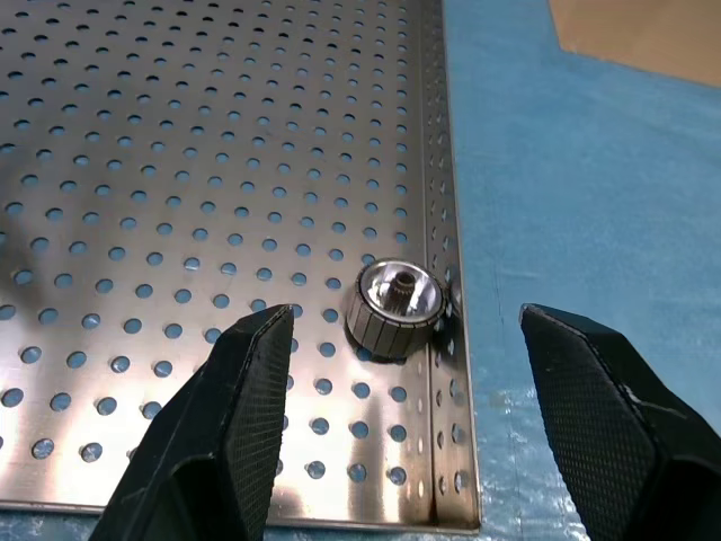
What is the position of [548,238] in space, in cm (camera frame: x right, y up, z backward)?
(10.2, 1.6, -23.0)

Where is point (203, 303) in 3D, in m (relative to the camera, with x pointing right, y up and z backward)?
(-0.060, -0.014, -0.177)

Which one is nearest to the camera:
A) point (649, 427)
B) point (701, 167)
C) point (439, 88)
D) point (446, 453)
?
point (649, 427)

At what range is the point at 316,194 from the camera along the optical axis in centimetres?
21.6

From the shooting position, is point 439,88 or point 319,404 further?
point 439,88

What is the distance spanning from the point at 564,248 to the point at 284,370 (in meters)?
0.186

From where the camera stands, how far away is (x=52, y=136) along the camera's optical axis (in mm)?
200

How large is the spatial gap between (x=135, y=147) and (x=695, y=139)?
1.182 ft

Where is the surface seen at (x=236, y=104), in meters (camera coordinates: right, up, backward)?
(-0.062, 0.088, -0.234)

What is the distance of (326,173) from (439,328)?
9.8cm

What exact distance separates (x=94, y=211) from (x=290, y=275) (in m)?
0.087

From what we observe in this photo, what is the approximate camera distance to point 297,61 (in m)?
0.260

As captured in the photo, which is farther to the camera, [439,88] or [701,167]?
[701,167]

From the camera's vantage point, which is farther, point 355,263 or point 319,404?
point 355,263

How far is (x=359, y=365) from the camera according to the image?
0.177 meters

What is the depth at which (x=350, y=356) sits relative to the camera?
17.8cm

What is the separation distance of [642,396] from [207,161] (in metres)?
0.198

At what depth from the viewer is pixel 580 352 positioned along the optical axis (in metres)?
0.078

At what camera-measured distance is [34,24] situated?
233 millimetres

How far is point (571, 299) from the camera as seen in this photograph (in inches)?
8.43

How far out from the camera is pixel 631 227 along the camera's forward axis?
0.819 ft

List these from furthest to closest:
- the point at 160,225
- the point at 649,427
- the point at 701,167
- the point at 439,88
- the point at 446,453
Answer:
the point at 701,167 → the point at 439,88 → the point at 160,225 → the point at 446,453 → the point at 649,427

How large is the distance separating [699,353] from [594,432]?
19.6 cm
